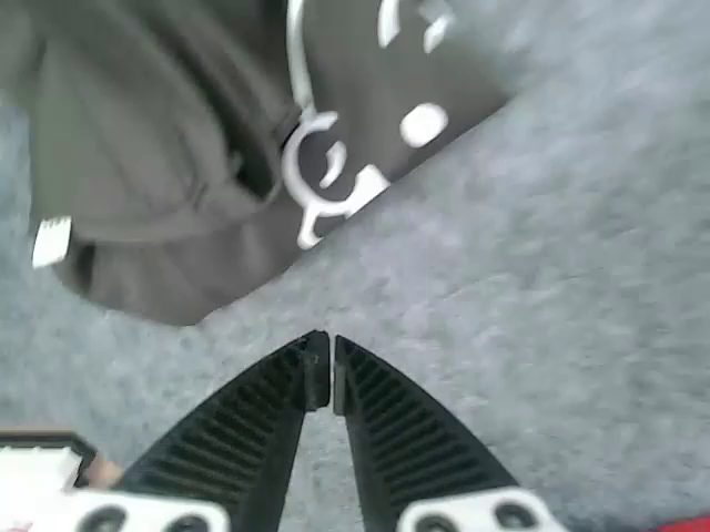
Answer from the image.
Operator: Is it the point at (84, 308) or the point at (184, 126) that's closer to the camera?
Robot: The point at (184, 126).
Operator: what is distance of the point at (156, 302) to the camera
Report lengths in cm. No need to be exact.
Robot: About 20 cm.
Operator: At what distance from the camera does the point at (509, 256) appear? Report lengths in cm. No need to be exact.
Robot: About 19 cm.
Operator: Give me the depth of the point at (614, 118). Report lengths in cm. No need to be exact.
Robot: About 16 cm.
Operator: From this vantage point, how far off is the point at (676, 262)? Report lengths in cm. No need to be exact.
Robot: About 18 cm.
Operator: Has the point at (628, 113) got more than 40 cm of space between it and the camera? (Y/N)
Robot: N.
Operator: Estimate the real-world distance between the point at (184, 126) and the point at (84, 308). Report lengths in cm. No need to be exact.
Robot: About 9 cm.
